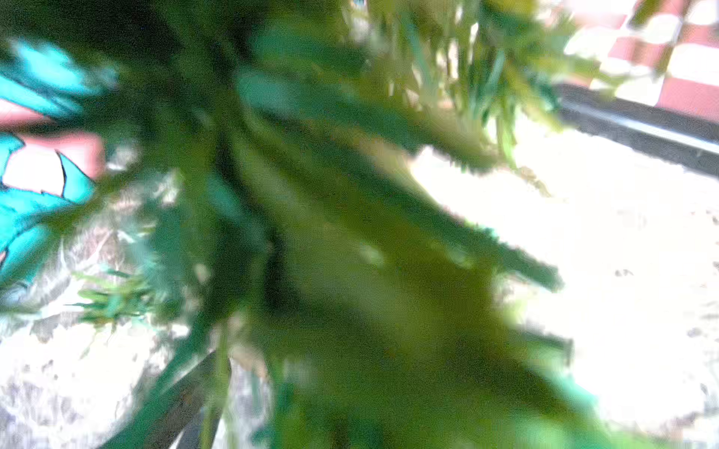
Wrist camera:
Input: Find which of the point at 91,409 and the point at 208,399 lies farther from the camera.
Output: the point at 91,409
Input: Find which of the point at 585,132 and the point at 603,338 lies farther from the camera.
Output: the point at 585,132
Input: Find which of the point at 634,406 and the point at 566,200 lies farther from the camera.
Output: the point at 566,200
